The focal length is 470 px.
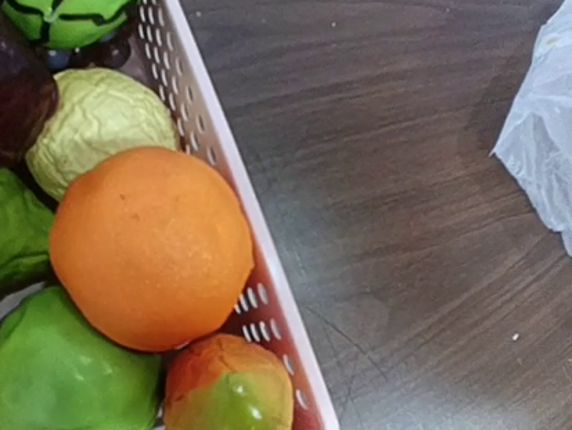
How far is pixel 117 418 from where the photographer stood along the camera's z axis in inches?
5.87

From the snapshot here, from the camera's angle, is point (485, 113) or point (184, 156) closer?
point (184, 156)

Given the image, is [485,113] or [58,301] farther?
[485,113]

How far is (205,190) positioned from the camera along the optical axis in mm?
151

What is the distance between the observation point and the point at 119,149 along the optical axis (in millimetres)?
180

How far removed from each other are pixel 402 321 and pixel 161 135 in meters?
0.173

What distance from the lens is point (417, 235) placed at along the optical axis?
286 millimetres

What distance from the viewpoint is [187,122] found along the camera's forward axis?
19.7 cm

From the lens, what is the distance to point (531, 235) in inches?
12.38

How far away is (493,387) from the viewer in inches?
10.77

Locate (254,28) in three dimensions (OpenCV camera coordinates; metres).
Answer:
(-0.020, -0.124, 0.295)

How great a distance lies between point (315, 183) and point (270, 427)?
0.176 m

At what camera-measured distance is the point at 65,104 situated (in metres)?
0.174

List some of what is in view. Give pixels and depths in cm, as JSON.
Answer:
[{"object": "basket", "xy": [269, 314], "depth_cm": 17.3}, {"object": "red-green fruit", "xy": [230, 408], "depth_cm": 11.5}]

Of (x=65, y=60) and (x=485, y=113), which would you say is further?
(x=485, y=113)

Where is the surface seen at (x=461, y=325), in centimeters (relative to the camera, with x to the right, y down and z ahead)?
(11.3, 6.9, 27.8)

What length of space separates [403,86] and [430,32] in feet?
0.217

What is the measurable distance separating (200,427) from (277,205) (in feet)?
0.526
